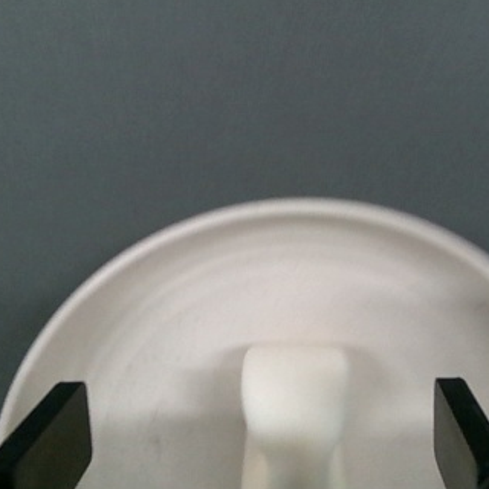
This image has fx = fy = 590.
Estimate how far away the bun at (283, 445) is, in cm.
20.5
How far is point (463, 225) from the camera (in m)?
0.209
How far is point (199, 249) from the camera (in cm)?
19.0
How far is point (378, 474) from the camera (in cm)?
21.2
